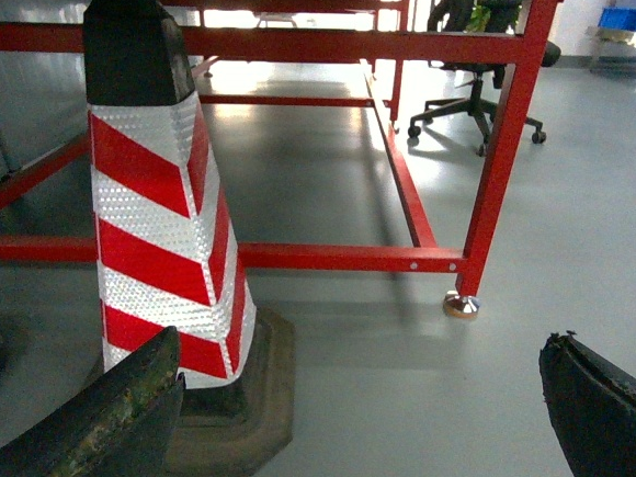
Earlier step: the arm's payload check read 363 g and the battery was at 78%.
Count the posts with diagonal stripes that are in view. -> There is one post with diagonal stripes.
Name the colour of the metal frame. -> Red
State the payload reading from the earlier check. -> 363 g
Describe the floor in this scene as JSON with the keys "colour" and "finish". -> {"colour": "grey", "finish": "smooth and slightly shiny"}
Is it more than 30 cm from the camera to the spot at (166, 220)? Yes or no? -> yes
